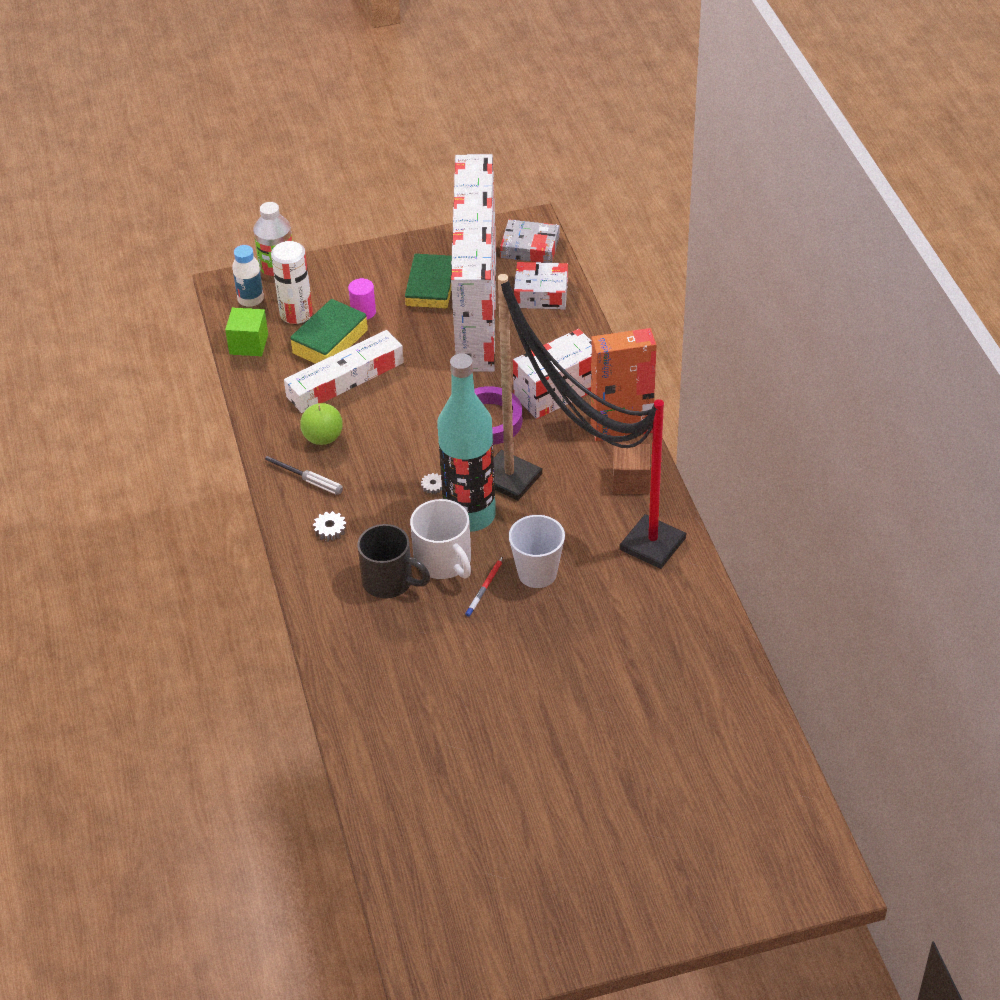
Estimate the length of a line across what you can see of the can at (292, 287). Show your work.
Physical span ~ 13.8 cm
Opposite edges: (286, 241), (298, 323)
Span in pixels = sqrt((298 - 286)**2 + (323 - 241)**2) = 83 px
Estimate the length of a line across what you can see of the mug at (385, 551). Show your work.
Physical span ~ 10.2 cm
Opposite edges: (375, 525), (401, 593)
Span in pixels = sqrt((401 - 375)**2 + (593 - 525)**2) = 73 px
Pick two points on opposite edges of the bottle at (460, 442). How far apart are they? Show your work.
Physical span ~ 7.3 cm
Opposite edges: (439, 444), (492, 441)
Span in pixels = sqrt((492 - 439)**2 + (444 - 441)**2) = 53 px
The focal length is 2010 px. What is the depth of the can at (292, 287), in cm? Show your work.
Distance = focal length * physical span / span in pixels = 2010 * 13.8 / 83 = 334.2 cm
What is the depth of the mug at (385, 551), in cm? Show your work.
Distance = focal length * physical span / span in pixels = 2010 * 10.2 / 73 = 280.8 cm
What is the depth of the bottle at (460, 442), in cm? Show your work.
Distance = focal length * physical span / span in pixels = 2010 * 7.3 / 53 = 276.8 cm
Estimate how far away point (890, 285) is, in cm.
269.1
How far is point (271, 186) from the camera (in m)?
4.846
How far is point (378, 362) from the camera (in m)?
3.104
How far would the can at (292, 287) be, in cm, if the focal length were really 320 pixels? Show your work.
Distance = focal length * physical span / span in pixels = 320 * 13.8 / 83 = 53.2 cm
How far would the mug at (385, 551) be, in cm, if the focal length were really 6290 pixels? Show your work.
Distance = focal length * physical span / span in pixels = 6290 * 10.2 / 73 = 878.9 cm
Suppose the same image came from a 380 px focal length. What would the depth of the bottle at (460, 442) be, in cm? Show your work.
Distance = focal length * physical span / span in pixels = 380 * 7.3 / 53 = 52.3 cm
